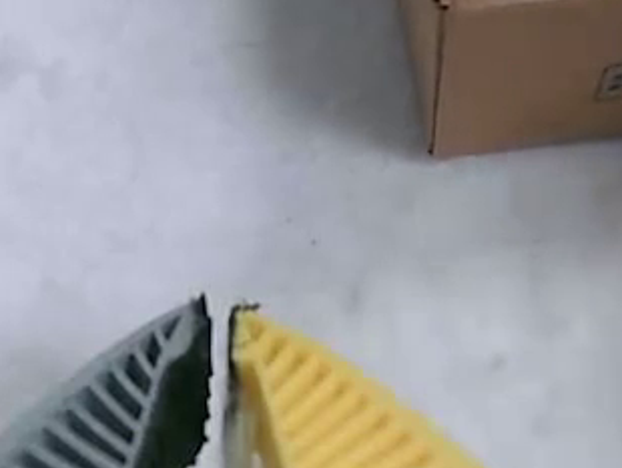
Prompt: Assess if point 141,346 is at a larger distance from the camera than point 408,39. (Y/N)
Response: N

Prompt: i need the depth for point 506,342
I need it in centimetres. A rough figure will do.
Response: 18

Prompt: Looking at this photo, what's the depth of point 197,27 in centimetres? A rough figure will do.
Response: 22

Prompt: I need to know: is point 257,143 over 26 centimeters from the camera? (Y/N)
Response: N

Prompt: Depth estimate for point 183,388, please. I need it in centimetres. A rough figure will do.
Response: 12

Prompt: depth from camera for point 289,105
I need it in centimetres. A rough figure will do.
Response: 21

